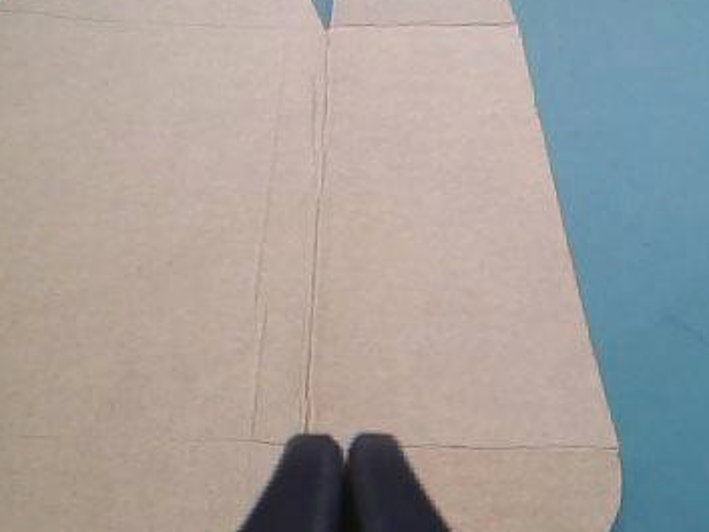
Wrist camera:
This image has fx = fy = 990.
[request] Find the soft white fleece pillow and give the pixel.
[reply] I can't find the soft white fleece pillow in this picture.
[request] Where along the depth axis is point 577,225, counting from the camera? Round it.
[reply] Maybe 40 centimetres.
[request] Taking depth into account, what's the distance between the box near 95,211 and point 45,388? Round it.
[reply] 8 centimetres
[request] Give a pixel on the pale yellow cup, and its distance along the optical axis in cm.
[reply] I can't tell, because I don't see any pale yellow cup.
